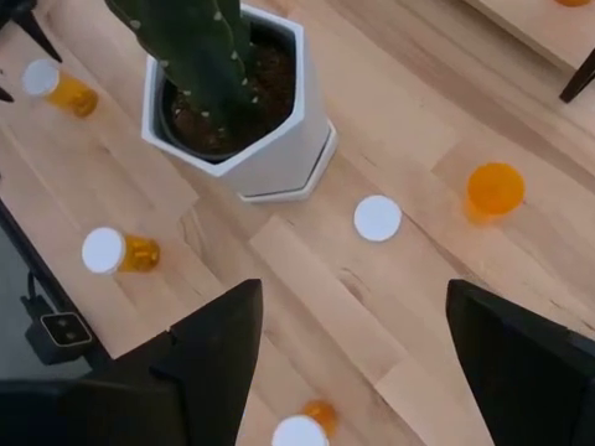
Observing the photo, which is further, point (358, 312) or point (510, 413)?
point (358, 312)

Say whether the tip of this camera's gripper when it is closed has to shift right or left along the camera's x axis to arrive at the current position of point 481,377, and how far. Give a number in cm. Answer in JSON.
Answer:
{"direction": "right", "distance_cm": 2.3}

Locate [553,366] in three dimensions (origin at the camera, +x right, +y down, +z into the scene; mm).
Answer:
(42, 23, 62)

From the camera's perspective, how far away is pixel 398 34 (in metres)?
0.416

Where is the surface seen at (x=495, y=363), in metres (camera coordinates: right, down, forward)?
(0.041, 0.029, 0.080)

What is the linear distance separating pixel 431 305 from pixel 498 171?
136mm

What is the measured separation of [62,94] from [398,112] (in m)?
0.381

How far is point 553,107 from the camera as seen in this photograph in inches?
14.21

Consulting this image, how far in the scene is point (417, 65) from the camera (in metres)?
0.405

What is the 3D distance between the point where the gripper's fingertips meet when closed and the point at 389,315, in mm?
283

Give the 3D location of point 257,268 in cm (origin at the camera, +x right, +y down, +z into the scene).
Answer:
(-4.1, 4.7, 42.0)

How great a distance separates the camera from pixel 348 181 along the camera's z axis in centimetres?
40.6

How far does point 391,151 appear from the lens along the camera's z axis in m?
0.399

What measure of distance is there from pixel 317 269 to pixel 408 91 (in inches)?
8.05

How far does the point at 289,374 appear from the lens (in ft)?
1.286

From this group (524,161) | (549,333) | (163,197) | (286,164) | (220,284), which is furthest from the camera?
(163,197)

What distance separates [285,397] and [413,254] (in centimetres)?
18.6

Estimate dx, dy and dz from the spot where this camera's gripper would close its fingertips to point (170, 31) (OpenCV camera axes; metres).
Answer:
(-0.078, -0.112, 0.088)

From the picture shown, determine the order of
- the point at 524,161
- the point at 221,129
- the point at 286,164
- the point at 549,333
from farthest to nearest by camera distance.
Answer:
the point at 524,161, the point at 286,164, the point at 221,129, the point at 549,333

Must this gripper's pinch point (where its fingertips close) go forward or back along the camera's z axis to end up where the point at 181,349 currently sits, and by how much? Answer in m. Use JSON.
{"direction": "back", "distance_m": 0.041}

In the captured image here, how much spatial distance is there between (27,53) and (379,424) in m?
0.642

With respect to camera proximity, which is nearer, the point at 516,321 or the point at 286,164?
the point at 516,321

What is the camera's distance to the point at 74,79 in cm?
49.0

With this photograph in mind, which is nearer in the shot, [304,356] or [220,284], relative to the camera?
[304,356]

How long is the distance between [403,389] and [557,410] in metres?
0.327

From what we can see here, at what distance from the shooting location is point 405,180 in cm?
39.0

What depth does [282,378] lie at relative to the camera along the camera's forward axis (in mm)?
394
